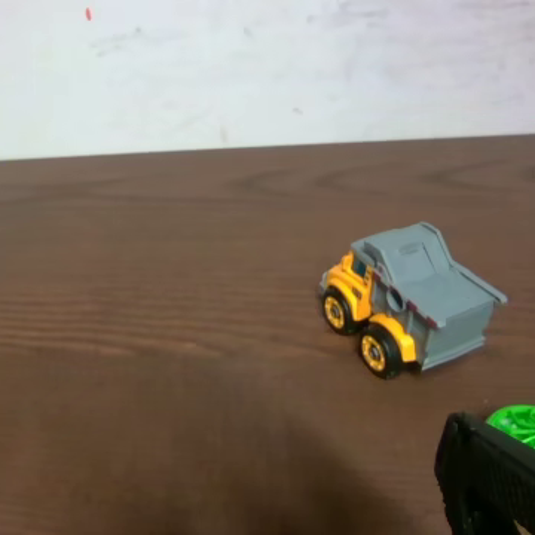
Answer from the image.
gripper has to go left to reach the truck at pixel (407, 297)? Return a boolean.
False
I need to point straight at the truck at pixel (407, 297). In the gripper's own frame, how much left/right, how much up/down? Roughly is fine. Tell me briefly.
The gripper should go 12 cm right and 6 cm down.
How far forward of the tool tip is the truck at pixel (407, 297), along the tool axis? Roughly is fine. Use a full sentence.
Only counting the approach direction, the truck at pixel (407, 297) is forward of the fingertip plane by 16 cm.
